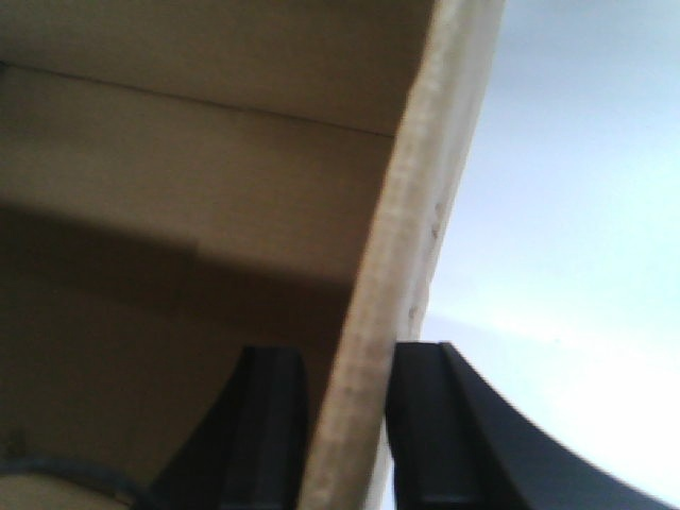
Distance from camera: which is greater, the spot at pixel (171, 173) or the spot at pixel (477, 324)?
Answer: spot at pixel (477, 324)
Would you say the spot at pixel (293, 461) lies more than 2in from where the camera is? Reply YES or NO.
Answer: YES
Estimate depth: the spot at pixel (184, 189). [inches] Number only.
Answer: 14.0
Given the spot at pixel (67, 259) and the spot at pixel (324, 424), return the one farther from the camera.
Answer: spot at pixel (67, 259)
